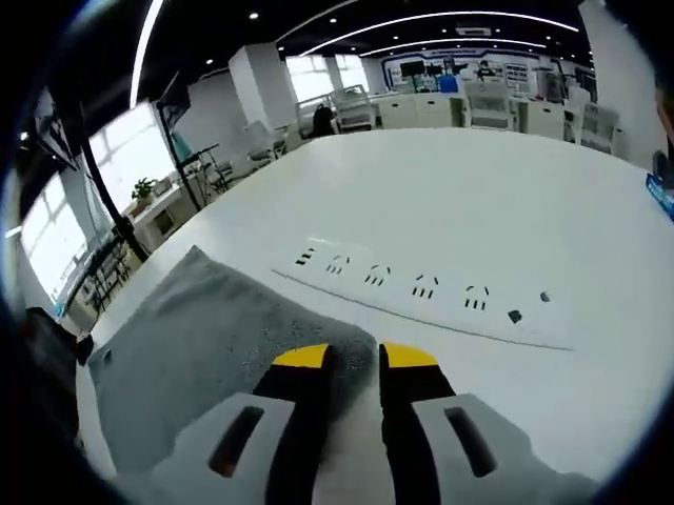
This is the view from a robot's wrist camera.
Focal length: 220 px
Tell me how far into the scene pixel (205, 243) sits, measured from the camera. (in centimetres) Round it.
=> 35 centimetres
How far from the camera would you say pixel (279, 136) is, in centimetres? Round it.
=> 305 centimetres
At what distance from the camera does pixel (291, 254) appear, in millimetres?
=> 251 millimetres
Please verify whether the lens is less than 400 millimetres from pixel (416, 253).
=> Yes
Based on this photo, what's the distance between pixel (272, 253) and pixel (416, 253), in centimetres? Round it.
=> 17 centimetres
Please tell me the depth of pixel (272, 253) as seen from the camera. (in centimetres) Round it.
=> 26 centimetres
